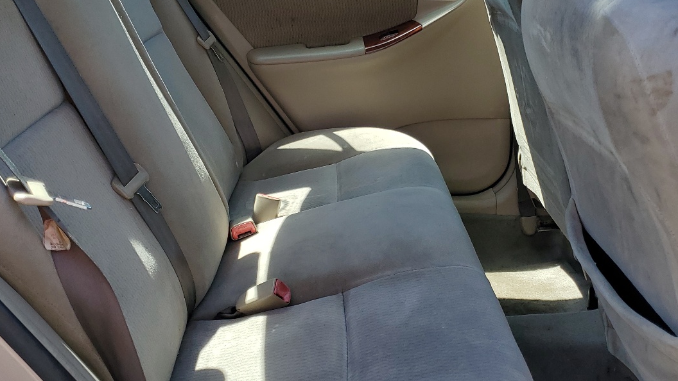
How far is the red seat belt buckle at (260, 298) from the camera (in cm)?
138.6
